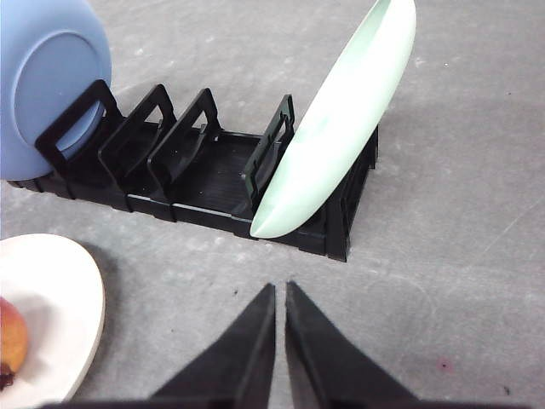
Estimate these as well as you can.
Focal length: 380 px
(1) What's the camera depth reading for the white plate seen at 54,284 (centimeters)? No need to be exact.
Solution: 35 centimeters.
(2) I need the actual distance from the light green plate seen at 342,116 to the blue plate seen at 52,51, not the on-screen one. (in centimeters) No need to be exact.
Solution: 29 centimeters.
